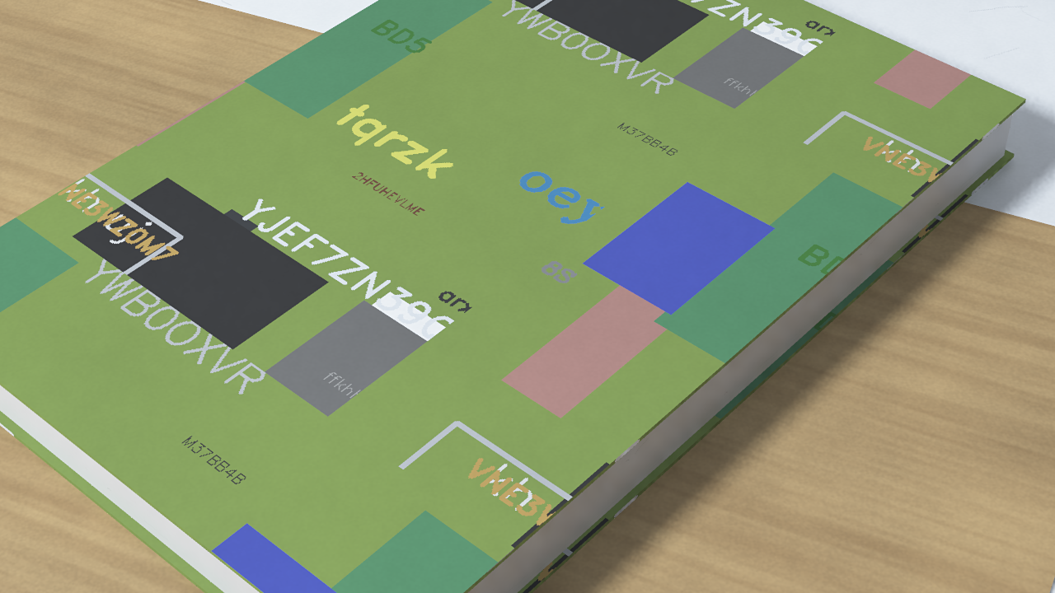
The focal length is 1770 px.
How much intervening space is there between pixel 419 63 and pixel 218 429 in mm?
118

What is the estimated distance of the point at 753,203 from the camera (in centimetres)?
37.0

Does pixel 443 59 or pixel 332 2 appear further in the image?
pixel 332 2

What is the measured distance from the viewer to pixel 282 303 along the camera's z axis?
1.153 feet

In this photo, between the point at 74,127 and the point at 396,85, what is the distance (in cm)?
8.1

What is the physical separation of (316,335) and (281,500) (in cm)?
4.2

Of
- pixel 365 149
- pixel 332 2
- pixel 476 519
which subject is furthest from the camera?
pixel 332 2

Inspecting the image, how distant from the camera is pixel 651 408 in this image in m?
0.33

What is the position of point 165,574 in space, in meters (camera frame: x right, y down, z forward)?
(-0.066, 0.051, 0.324)

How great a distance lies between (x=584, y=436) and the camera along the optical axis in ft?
1.06

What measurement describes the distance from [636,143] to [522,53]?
0.140 feet

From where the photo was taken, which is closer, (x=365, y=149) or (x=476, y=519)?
(x=476, y=519)

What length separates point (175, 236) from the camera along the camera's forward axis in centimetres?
36.7

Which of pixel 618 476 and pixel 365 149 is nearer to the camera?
pixel 618 476

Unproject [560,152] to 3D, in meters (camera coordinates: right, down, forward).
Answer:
(0.007, -0.031, 0.384)

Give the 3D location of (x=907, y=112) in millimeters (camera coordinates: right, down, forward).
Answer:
(84, -41, 392)

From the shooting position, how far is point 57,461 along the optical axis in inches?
13.51

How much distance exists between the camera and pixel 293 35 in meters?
0.45

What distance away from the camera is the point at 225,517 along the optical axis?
312mm

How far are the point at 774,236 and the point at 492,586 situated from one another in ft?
0.33

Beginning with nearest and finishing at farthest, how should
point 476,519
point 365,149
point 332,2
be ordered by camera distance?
point 476,519, point 365,149, point 332,2

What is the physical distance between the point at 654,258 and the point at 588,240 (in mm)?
15

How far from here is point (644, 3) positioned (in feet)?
1.40
